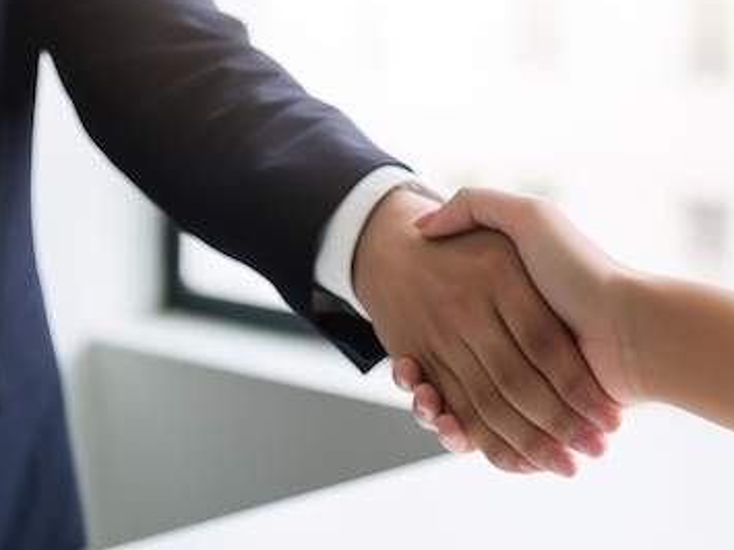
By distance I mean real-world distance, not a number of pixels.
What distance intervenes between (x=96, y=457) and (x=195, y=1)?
4.80 ft

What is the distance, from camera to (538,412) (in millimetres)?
1386

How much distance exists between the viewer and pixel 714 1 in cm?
237

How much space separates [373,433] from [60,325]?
2.41 ft

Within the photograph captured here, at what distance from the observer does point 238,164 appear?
1420 millimetres

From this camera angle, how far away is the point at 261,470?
8.41 ft

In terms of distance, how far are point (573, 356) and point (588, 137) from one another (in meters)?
1.21

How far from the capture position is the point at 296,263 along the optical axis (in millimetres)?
1400

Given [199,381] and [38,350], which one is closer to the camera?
[38,350]

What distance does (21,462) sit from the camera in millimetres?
1577

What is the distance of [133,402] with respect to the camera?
2.79 m

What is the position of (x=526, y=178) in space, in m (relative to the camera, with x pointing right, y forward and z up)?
(0.26, 2.62, 0.16)

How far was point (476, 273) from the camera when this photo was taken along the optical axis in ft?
4.64

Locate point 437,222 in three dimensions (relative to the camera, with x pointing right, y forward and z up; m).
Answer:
(0.06, 1.42, 0.05)

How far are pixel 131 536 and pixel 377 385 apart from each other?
68 centimetres

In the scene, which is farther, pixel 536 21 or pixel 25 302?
pixel 536 21

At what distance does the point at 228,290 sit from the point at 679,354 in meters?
1.82

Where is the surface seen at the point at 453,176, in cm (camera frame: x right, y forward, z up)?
(15, 272, 17)

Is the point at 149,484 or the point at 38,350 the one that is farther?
the point at 149,484

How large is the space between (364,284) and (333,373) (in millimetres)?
1112

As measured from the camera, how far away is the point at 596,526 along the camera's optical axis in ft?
4.85
